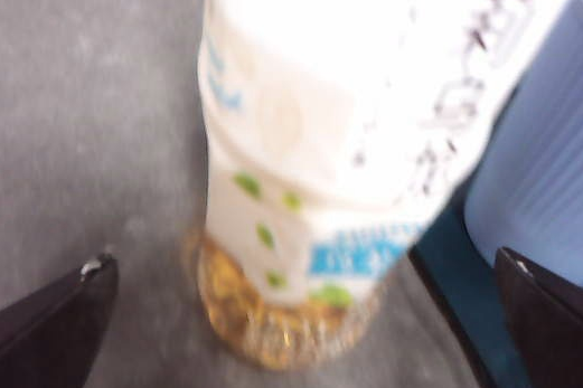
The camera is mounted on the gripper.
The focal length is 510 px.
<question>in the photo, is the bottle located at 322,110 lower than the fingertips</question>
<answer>no</answer>
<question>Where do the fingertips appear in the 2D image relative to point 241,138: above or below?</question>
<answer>below</answer>
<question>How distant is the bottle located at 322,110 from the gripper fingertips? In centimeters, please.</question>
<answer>roughly 5.7 cm</answer>
